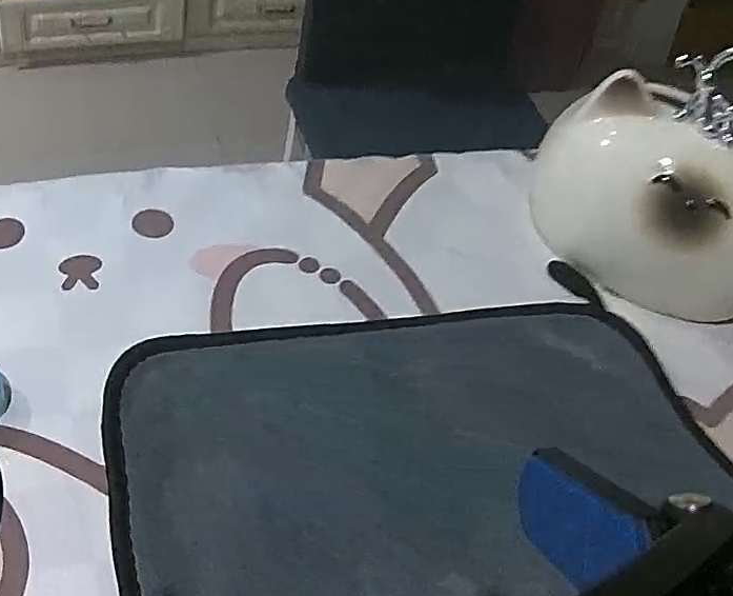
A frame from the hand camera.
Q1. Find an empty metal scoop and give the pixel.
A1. empty metal scoop not found

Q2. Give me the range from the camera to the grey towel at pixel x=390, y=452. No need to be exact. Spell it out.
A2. thirty-six centimetres

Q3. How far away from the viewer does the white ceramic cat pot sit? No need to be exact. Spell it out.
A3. forty-three centimetres

